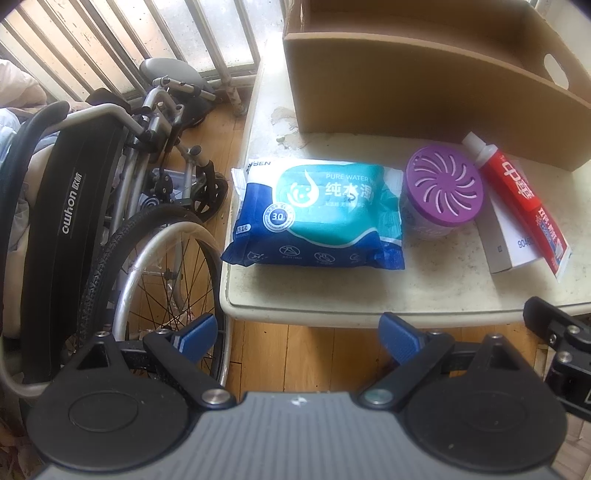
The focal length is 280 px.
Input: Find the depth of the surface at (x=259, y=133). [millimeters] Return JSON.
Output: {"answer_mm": 275}
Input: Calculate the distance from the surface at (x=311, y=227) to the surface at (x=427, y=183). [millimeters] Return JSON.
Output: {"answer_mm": 98}
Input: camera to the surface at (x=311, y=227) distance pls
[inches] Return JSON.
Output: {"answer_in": 7.0}
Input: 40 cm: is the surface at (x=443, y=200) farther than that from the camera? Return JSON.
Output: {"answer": false}
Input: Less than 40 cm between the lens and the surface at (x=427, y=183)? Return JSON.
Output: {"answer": true}
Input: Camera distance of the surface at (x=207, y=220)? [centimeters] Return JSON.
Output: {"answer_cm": 85.5}
